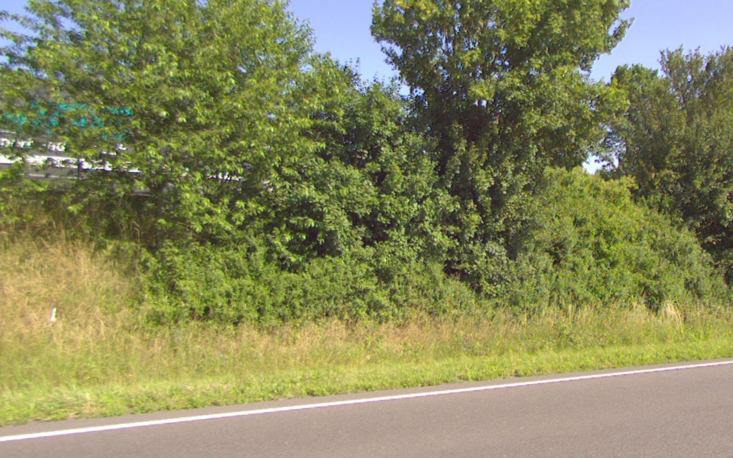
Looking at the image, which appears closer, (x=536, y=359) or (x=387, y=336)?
(x=536, y=359)

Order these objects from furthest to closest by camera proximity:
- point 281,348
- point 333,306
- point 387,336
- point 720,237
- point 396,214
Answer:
point 720,237, point 396,214, point 333,306, point 387,336, point 281,348

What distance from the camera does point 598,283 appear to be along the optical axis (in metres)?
15.8

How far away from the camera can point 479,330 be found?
499 inches

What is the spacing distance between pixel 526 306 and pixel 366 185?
16.4 ft

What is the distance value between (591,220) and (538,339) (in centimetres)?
579

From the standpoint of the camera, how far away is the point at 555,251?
16.1 metres

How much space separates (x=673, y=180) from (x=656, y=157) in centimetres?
184

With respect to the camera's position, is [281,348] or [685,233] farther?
[685,233]

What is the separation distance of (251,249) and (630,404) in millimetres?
7242

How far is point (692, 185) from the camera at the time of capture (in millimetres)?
21031

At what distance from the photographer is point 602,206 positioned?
18036 millimetres

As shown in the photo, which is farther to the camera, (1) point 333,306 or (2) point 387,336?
(1) point 333,306

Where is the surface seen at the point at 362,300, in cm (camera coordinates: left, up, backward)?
(6, -139, -1266)

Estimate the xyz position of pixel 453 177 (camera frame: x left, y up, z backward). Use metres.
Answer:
(-1.99, 1.11, -14.26)

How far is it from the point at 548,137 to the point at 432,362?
279 inches

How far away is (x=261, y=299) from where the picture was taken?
1148 centimetres

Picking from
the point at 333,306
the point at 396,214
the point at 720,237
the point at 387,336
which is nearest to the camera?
the point at 387,336

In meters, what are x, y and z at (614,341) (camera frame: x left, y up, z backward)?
(-5.27, -2.28, -12.87)

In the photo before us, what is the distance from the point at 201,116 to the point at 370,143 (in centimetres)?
380

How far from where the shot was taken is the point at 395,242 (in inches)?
522

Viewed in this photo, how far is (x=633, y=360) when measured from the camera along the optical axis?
33.5 feet

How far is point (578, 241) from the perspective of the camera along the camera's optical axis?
53.2 feet
